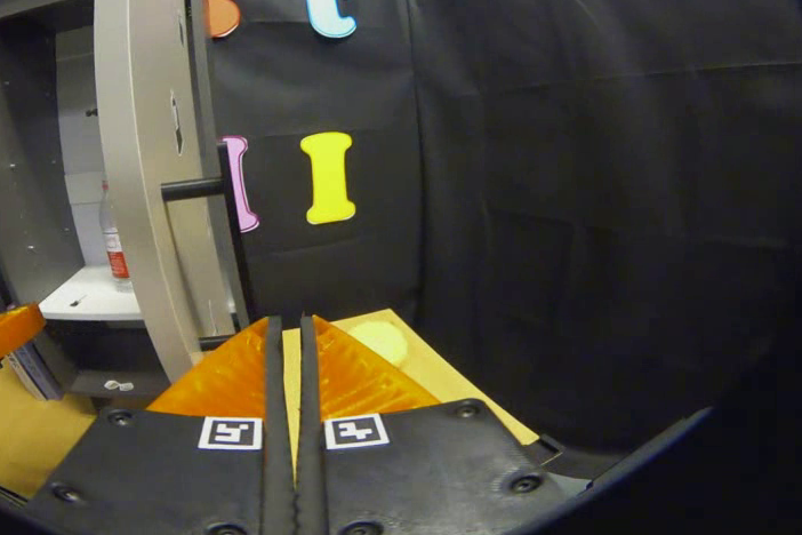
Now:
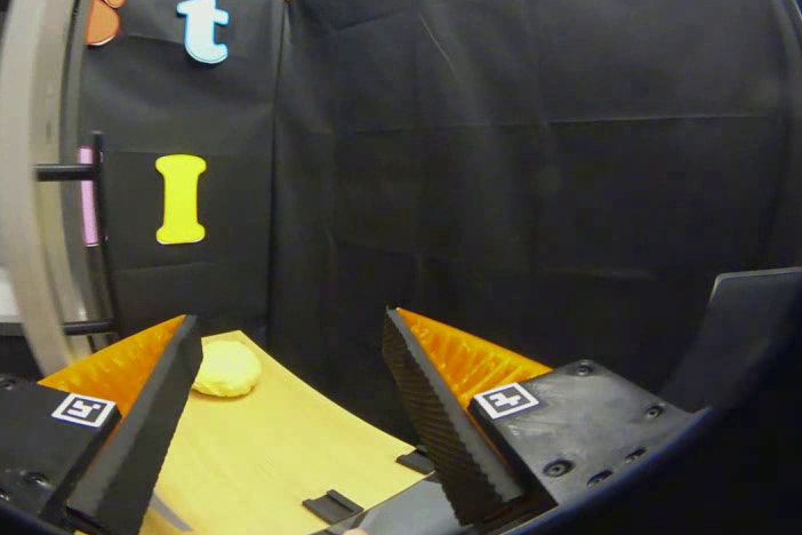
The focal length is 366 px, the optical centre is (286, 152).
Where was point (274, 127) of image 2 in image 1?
[418, 95]
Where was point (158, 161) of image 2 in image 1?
[303, 142]
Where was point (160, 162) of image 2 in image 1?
[305, 143]
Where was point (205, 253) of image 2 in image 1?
[356, 229]
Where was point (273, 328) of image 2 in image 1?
[424, 304]
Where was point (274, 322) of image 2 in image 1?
[425, 298]
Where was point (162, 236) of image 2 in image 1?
[313, 216]
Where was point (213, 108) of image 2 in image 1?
[352, 81]
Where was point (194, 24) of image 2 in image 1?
[315, 1]
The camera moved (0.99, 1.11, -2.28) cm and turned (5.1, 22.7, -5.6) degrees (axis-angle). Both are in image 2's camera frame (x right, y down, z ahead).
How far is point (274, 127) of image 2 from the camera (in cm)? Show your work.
In image 1: (418, 95)
Lens distortion: too large to triangulate
Estimated depth: about 126.2 cm
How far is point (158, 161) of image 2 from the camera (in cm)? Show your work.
In image 1: (303, 142)
Lens distortion: small
With the camera's turn undone = (303, 142) rotated by (-5.1, -22.7, 5.6) degrees = (152, 170)
Parallax in y = 170 - 161 = 9 px, too small to triangulate
Estimated depth: about 99.9 cm
